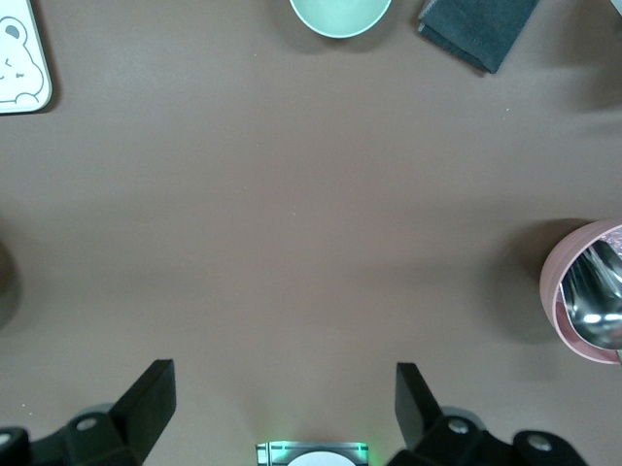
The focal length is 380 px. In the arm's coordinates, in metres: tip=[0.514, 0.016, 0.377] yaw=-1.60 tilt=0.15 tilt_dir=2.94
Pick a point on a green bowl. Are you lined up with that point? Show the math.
Green bowl: at (333, 18)
Going straight down, the gripper lands at: (310, 205)
Offset right in the image: about 0.032 m
Offset up in the image: about 0.233 m
Image right, in the arm's axes = (cos(yaw), sin(yaw)) = (cos(-1.60), sin(-1.60)) = (-0.029, -1.000)
Image up, in the arm's axes = (-sin(yaw), cos(yaw)) = (1.000, -0.029)
Move = offset right * image right + offset up * image up = 0.032 * (-0.029, -1.000) + 0.233 * (1.000, -0.029) = (0.232, -0.039) m
Goal = tip + move = (0.514, 0.016) + (0.232, -0.039) = (0.746, -0.023) m
Length of the move = sqrt(0.232^2 + (-0.039)^2) = 0.235 m
Lined up (within 0.02 m)? 0.235 >= 0.02, so no
